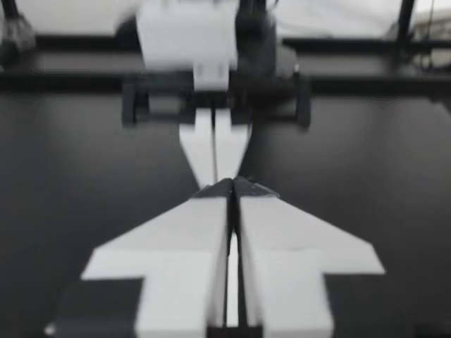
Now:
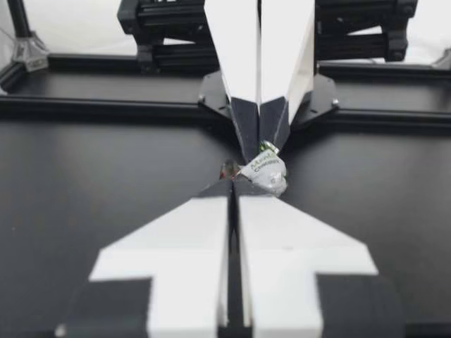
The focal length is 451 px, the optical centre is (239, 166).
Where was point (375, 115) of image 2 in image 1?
[331, 80]
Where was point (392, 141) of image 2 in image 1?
[344, 101]
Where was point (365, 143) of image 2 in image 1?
[321, 103]
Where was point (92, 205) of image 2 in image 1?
[91, 158]
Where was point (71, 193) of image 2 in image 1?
[72, 150]
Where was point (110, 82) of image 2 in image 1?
[95, 59]
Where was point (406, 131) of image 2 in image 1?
[356, 92]
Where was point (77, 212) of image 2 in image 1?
[79, 164]
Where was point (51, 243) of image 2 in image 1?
[60, 188]
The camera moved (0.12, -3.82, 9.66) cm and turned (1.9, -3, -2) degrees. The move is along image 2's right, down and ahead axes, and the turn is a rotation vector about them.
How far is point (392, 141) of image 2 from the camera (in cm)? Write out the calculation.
In image 1: (344, 101)
Lens distortion: small
With the camera's turn undone = (344, 101) rotated by (-1.9, 3, 2) degrees = (371, 120)
Disparity in x = 371 - 392 = -21 px
Pixels from centre = 371 - 239 = 132 px
Depth = (focal length × move right - pixels from centre × move ahead) / disparity = (451 × 0.12 - 132 × 9.66) / (-21) = (54.12 - 1275.12) / (-21) = -1221 / (-21) = 58.1 cm
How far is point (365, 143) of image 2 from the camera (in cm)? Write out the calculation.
In image 1: (321, 103)
Lens distortion: small
With the camera's turn undone = (321, 103) rotated by (-1.9, 3, 2) degrees = (347, 121)
Disparity in y = 121 - 143 = -22 px
Pixels from centre = 121 - 166 = -45 px
Depth = (focal length × move down - pixels from centre × move ahead) / disparity = (451 × (-3.82) - (-45) × 9.66) / (-22) = (-1722.82 - (-434.7)) / (-22) = -1288.12 / (-22) = 58.6 cm
